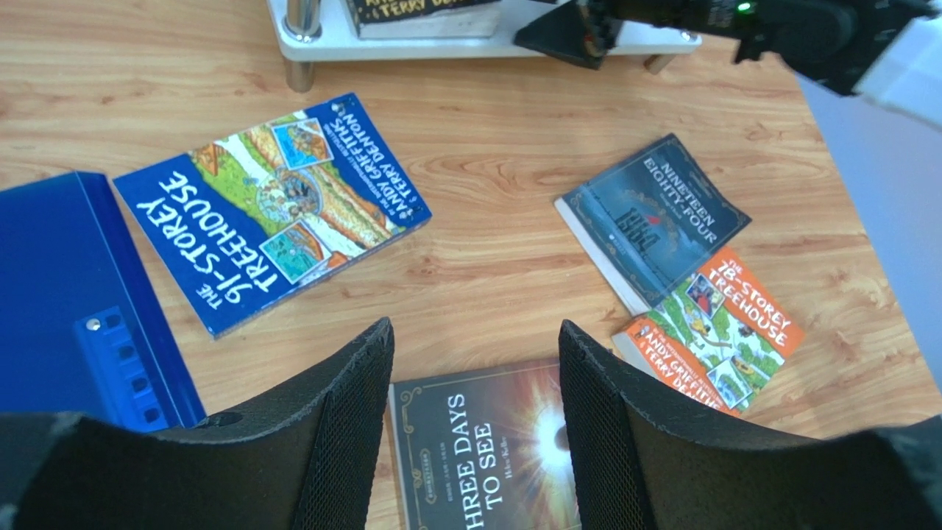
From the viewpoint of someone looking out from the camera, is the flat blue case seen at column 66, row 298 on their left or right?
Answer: left
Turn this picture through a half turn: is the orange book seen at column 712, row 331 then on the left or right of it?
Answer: left
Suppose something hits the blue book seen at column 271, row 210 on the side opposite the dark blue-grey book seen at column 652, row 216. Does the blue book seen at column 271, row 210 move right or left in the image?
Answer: right
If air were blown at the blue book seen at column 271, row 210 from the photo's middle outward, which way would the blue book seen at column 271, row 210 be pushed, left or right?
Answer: left
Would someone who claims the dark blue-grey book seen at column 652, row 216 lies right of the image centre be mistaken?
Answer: no
